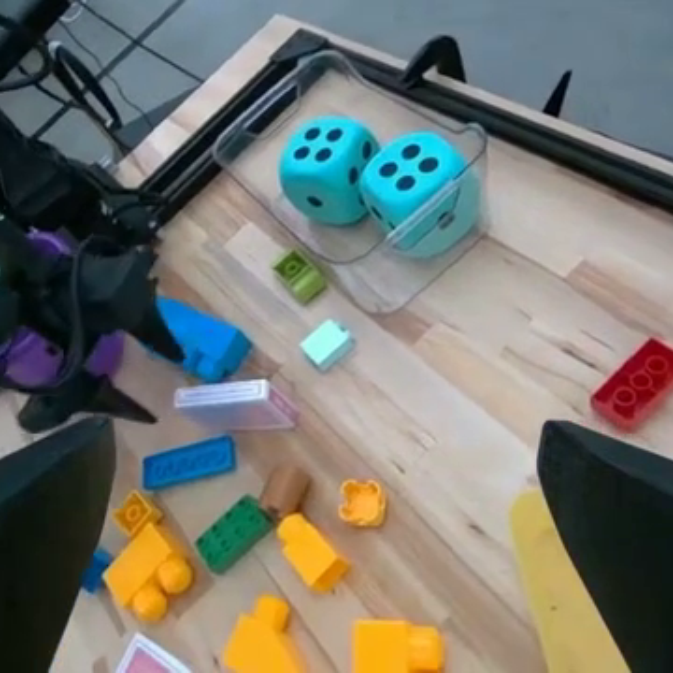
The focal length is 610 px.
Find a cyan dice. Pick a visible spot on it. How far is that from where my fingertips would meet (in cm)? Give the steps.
Where the fingertips would meet: pixel (332, 444), depth ≈ 10.9 cm
Cyan dice: pixel (329, 152), depth ≈ 58.7 cm
Ahead = object depth - fingertip depth = 58.7 - 10.9 = 47.8 cm
Right of the fingertips ≈ 4.4 cm
Down from the fingertips ≈ -20.1 cm
Straight-line distance = √(ahead² + right² + down²) = √(47.8² + 4.4² + (-20.1)²) = 52.0 cm
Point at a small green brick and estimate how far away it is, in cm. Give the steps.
Location: (242, 526)
Opposite edges: (206, 559), (261, 508)
Apparent size = √((261 - 206)² + (559 - 508)²) = 75 px
Actual size ≈ 6.3 cm
Distance = focal length × actual size / apparent size = 610 × 6.3 / 75 = 51.2 cm
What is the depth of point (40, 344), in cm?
47.7
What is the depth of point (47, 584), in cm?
8.2
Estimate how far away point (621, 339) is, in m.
0.472
